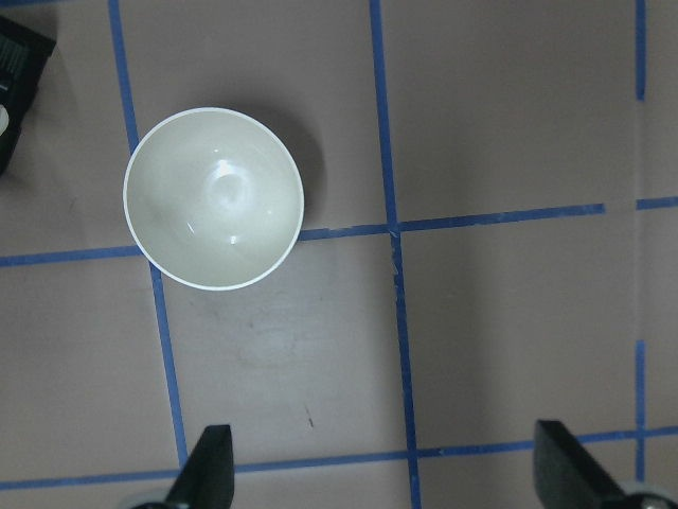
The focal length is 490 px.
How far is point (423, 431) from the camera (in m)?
0.51
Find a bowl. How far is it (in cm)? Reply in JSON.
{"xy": [213, 191], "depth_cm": 47.4}
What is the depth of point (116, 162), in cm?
47.2
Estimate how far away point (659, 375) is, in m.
0.50
